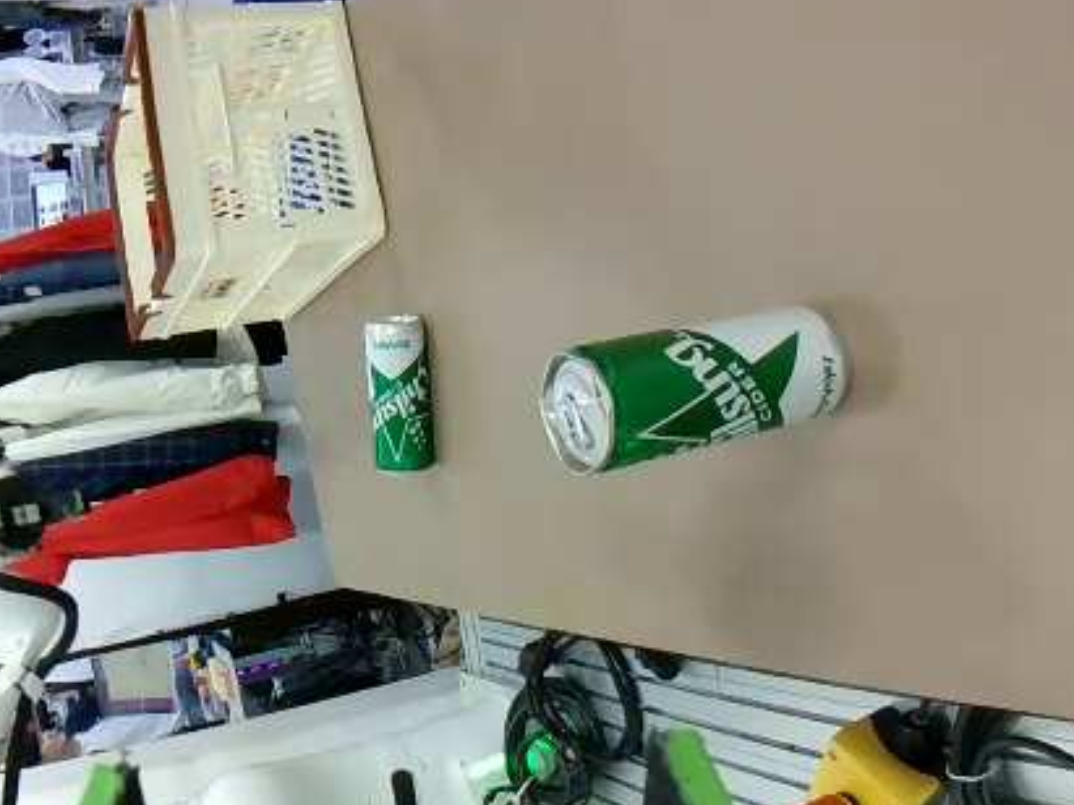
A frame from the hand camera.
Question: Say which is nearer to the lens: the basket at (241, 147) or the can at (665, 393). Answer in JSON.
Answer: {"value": "can"}

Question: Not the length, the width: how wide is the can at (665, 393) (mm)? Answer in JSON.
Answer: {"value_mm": 47}

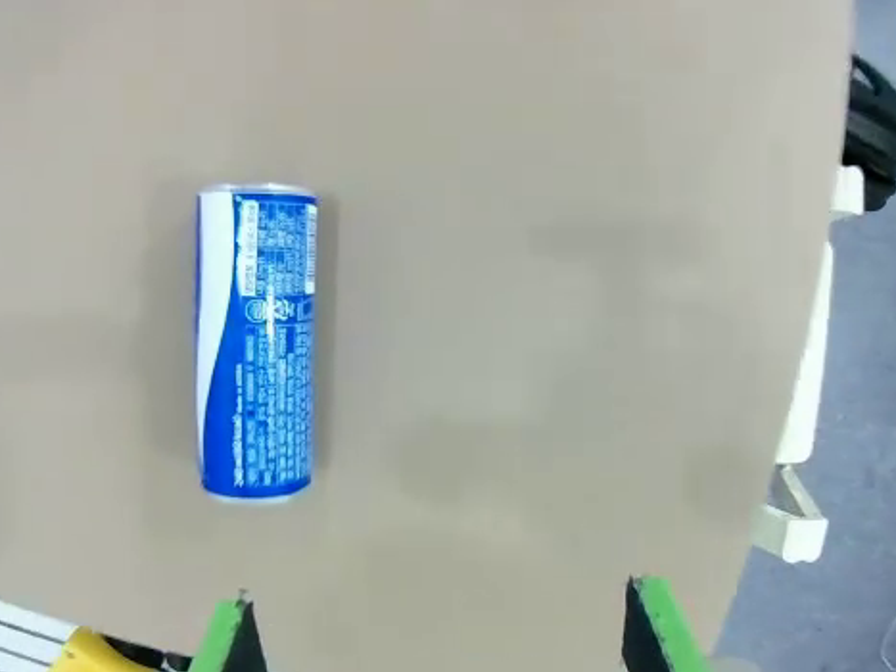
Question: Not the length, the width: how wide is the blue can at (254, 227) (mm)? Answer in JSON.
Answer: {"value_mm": 49}

